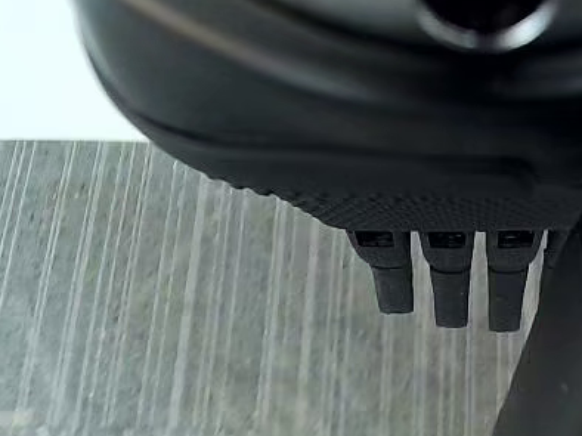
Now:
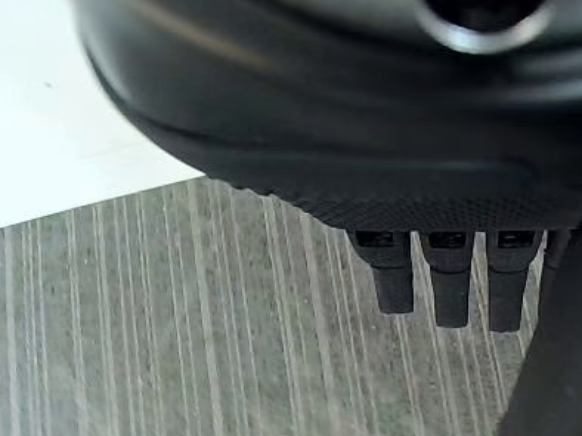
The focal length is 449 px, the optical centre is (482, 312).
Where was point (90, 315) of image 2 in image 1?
[66, 253]
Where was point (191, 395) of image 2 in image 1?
[154, 359]
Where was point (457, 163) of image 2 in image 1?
on the gripper
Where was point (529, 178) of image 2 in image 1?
on the gripper
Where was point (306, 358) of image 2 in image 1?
[285, 348]
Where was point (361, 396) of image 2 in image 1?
[332, 398]
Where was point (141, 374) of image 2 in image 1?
[106, 326]
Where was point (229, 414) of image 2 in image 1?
[190, 388]
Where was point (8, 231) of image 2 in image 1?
out of view
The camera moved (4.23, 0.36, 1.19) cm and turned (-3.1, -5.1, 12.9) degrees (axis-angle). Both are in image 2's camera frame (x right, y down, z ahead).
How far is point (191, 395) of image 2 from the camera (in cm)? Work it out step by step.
Same point in image 1: (154, 359)
Lens distortion: small
With the camera's turn undone = (154, 359) rotated by (3.1, 5.1, -12.9) degrees = (228, 396)
Shift in x = 228 - 191 = 37 px
Pixels from centre = 228 - 482 = -254 px
Depth = (focal length * move right - pixels from centre * move ahead) / shift = (449 * 4.23 - (-254) * 1.19) / 37 = (1899.27 - (-302.26)) / 37 = 2201.53 / 37 = 59.5 cm
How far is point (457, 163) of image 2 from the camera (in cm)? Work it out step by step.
Same point in image 1: it moves with the camera, so can't triangulate
Depth ≈ 6.0 cm
